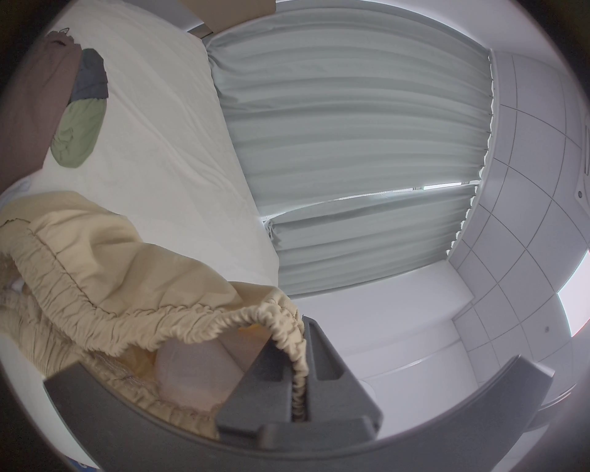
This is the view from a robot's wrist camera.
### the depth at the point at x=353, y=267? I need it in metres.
1.8

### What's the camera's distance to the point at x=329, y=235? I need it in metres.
1.5

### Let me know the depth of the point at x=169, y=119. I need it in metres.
0.4

